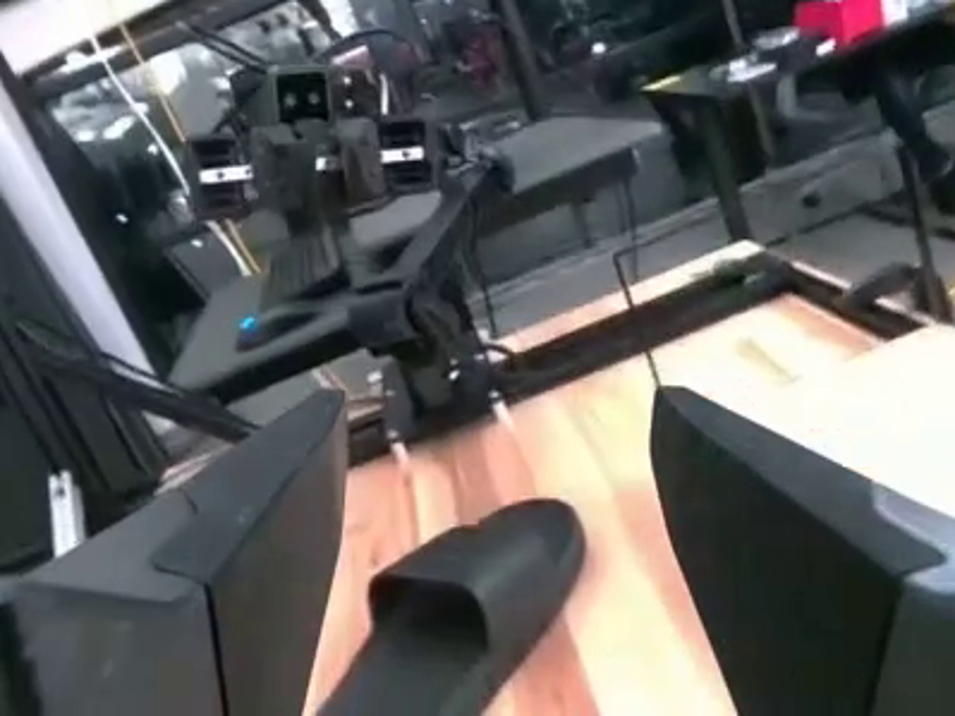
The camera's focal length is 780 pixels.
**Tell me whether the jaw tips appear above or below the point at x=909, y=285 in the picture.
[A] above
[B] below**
B

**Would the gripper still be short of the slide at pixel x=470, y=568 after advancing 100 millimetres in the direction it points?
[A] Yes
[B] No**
A

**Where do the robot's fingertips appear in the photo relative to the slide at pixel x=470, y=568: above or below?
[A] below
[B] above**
B

